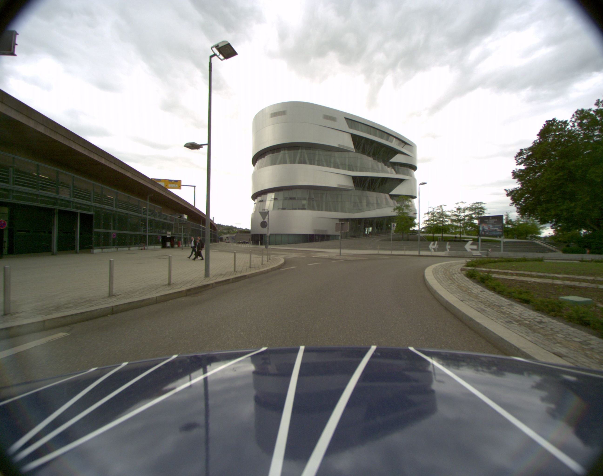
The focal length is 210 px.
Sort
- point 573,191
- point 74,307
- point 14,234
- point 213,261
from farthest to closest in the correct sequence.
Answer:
point 573,191, point 14,234, point 213,261, point 74,307

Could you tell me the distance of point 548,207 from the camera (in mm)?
33277

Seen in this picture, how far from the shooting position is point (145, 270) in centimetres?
1110

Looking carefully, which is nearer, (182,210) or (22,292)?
(22,292)

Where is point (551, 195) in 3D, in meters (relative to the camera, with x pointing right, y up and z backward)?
(40.74, 7.28, -34.63)

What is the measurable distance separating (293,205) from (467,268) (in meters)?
61.5

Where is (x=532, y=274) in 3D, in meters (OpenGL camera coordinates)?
(8.78, -1.32, -8.09)

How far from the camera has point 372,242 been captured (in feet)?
181

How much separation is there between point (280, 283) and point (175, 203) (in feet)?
177

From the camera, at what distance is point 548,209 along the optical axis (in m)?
34.5

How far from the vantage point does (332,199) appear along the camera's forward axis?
240 ft

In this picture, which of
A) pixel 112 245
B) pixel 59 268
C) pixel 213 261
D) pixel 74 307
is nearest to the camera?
pixel 74 307

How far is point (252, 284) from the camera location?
814 centimetres

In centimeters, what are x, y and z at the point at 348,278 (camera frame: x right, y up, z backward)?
(187, -155, -863)

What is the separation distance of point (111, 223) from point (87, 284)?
80.5ft

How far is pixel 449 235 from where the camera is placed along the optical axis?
68.1 meters

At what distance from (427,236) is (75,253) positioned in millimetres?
79712

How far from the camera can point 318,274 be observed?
962cm

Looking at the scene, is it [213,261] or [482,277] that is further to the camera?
[213,261]

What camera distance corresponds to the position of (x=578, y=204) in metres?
30.3

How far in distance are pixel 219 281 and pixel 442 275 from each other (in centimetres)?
863

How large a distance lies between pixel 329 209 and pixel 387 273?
208 feet

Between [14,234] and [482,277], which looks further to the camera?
[14,234]
